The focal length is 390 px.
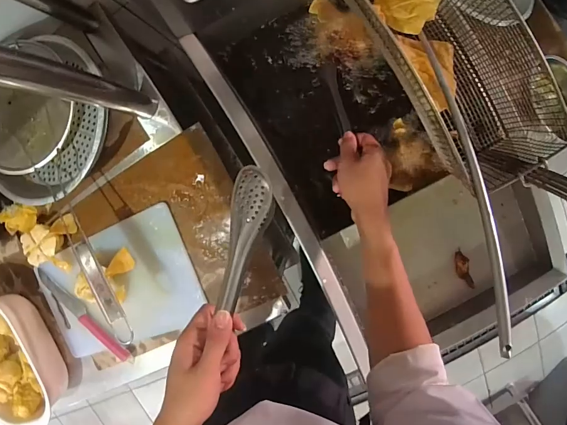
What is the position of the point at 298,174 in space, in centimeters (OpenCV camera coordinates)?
(2.6, -6.6, 66.0)

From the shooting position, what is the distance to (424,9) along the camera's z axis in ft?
1.365

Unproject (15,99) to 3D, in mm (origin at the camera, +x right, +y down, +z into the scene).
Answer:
(-424, -209, 506)

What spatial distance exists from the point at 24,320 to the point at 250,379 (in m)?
0.399

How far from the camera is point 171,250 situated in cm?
55.6

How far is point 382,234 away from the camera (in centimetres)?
46.3

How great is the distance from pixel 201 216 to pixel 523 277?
0.586 m

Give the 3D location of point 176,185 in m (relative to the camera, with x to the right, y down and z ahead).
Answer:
(-0.156, -0.041, 0.553)

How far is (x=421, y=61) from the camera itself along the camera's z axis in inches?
18.06

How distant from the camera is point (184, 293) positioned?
22.05 inches

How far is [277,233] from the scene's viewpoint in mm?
909

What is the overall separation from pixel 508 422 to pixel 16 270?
2.080 meters

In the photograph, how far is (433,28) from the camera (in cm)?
46.6

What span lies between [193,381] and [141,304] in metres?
0.254

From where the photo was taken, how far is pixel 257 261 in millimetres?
552

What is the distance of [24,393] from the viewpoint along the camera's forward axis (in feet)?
1.746
